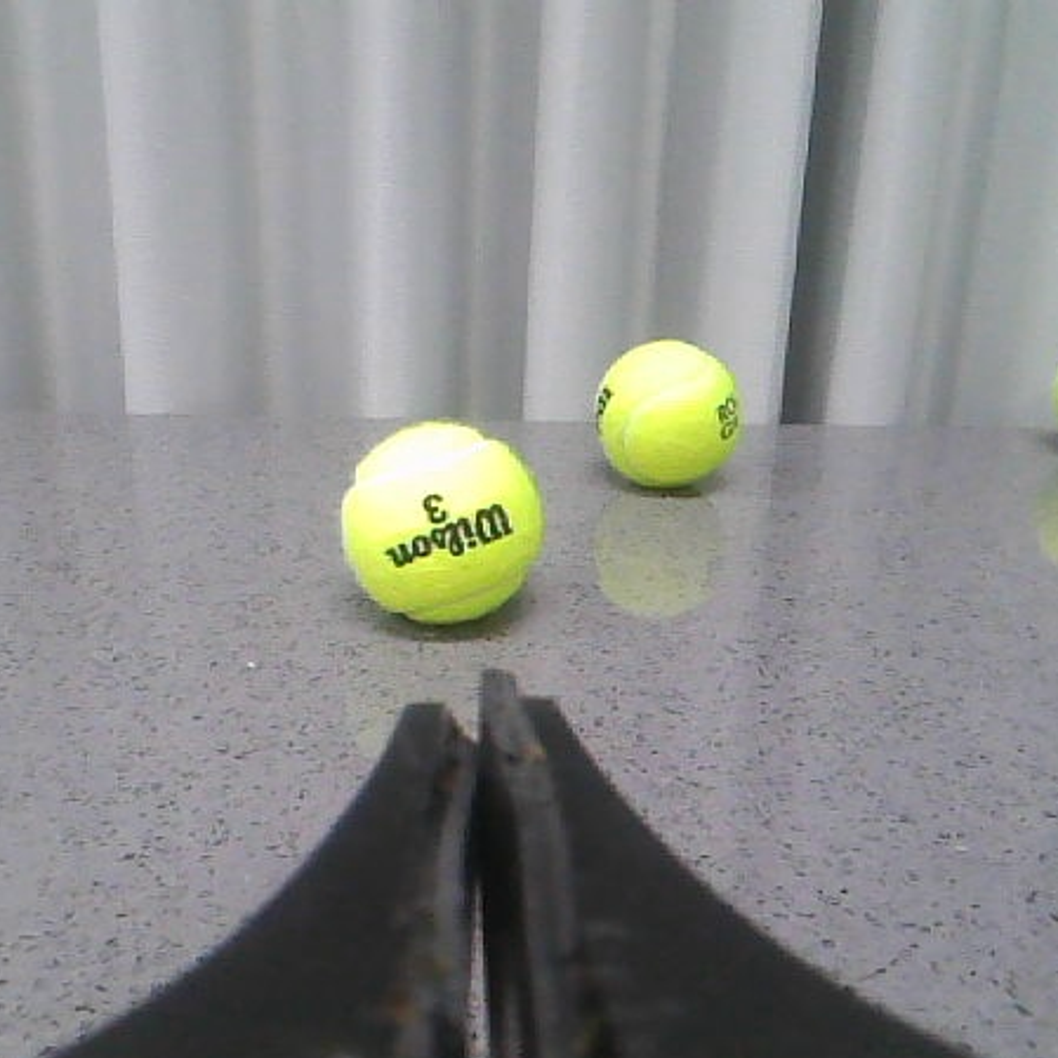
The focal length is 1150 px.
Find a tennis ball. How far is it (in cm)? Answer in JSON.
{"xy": [441, 517], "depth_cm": 36.5}
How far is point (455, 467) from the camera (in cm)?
37.4
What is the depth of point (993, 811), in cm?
29.5
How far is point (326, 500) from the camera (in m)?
0.52
